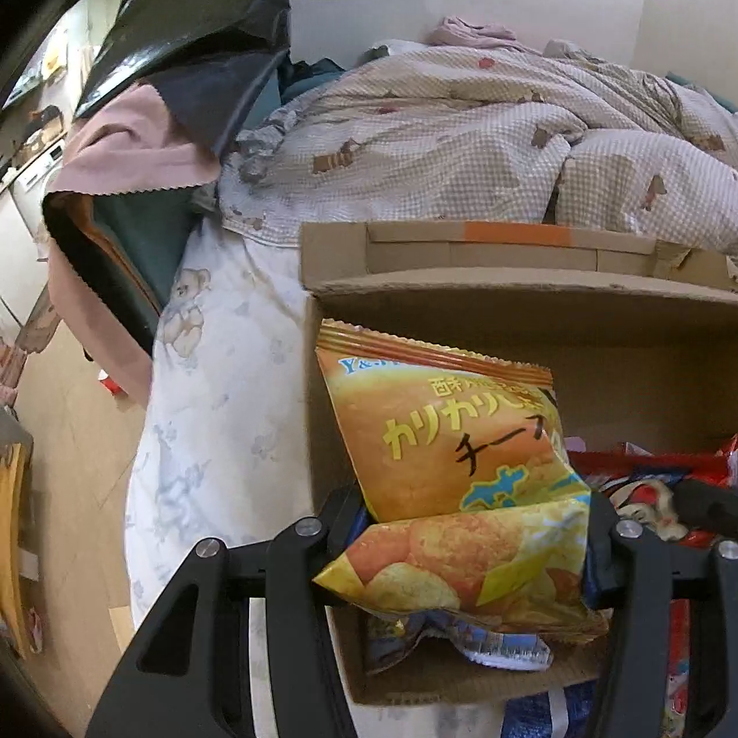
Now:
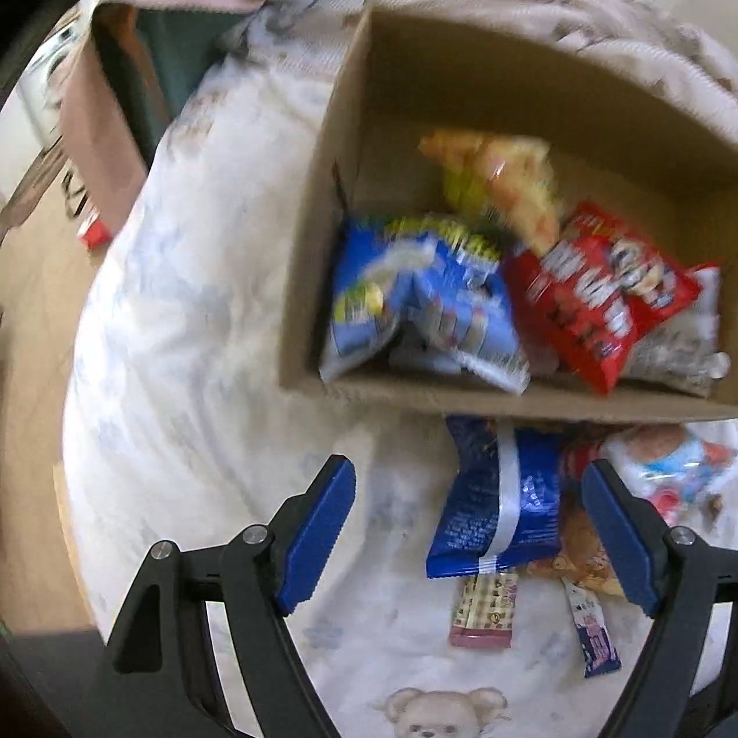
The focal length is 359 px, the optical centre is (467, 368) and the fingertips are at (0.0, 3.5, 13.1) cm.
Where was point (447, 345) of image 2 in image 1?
[473, 652]
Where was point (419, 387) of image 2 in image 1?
[465, 676]
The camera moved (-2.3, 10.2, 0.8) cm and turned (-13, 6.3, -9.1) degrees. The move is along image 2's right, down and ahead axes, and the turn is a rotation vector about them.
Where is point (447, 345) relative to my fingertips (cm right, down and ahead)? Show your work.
Match in image 1: (473, 652)
Lens distortion: too large to triangulate
Estimated depth ≈ 14.5 cm
Right of the camera = (x - centre x) × depth / focal length = (447 - 467) × 14.5 / 359 = -0.8 cm
Down from the camera = (y - centre y) × depth / focal length = (345 - 368) × 14.5 / 359 = -0.9 cm
From the fingertips = (right, down, depth) - fingertips = (-0.8, -0.9, 14.5) - (0.0, 3.5, 13.1) = (-0.8, -4.4, 1.4) cm
Would closing now pinch that exact spot? no
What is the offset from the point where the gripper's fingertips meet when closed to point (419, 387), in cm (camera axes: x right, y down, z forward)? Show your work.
Match in image 1: (465, 676)
Lens distortion: too large to triangulate
Estimated depth ≈ 14.4 cm
Right of the camera = (x - centre x) × depth / focal length = (419 - 467) × 14.4 / 359 = -1.9 cm
Down from the camera = (y - centre y) × depth / focal length = (387 - 368) × 14.4 / 359 = 0.8 cm
From the fingertips = (right, down, depth) - fingertips = (-1.9, 0.8, 14.4) - (0.0, 3.5, 13.1) = (-1.9, -2.7, 1.3) cm
Would closing now pinch that exact spot? no
